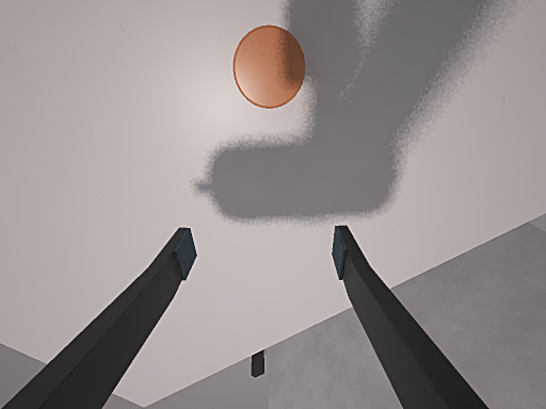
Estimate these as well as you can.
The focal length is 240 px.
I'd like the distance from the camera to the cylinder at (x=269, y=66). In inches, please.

4.6in

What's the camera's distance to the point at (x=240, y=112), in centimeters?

14.8cm

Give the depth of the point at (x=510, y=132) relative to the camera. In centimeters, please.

16.1cm

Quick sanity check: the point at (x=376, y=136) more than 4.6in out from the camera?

Yes

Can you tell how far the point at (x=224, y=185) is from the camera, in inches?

6.7in

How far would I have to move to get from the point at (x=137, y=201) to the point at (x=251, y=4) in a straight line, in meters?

0.145m

